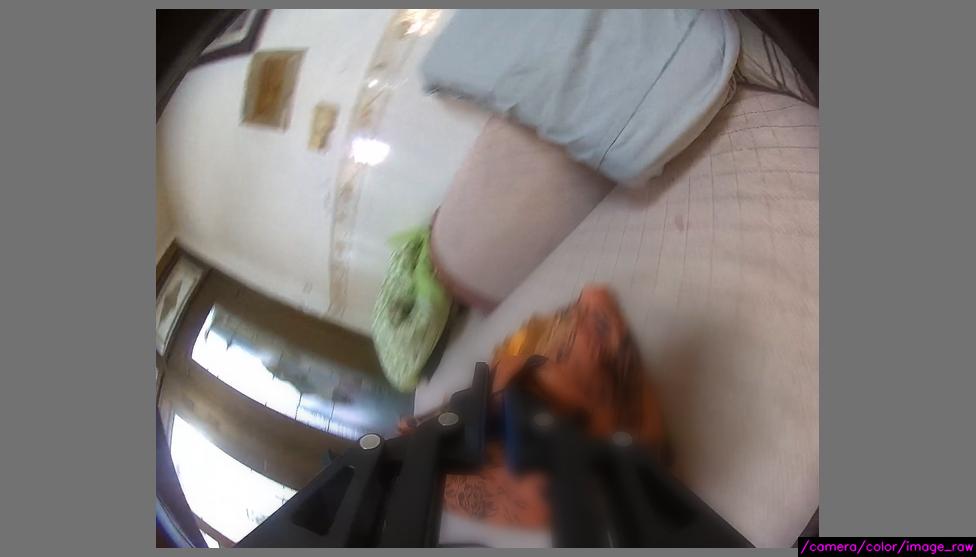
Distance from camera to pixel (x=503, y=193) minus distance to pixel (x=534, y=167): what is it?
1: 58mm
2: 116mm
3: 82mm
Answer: 1: 58mm
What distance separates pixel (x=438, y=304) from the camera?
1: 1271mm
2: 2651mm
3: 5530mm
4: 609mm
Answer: 4: 609mm
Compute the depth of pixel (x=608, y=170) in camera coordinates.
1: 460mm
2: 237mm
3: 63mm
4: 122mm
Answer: 2: 237mm
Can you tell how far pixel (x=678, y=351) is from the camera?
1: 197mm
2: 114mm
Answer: 1: 197mm
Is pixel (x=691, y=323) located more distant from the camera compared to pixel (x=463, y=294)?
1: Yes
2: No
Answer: 2: No
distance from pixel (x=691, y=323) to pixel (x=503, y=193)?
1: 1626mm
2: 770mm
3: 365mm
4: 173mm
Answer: 3: 365mm
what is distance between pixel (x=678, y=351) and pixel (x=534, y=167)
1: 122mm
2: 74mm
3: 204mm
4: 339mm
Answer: 4: 339mm
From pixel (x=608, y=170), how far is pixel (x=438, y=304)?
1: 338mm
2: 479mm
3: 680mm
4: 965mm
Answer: 2: 479mm
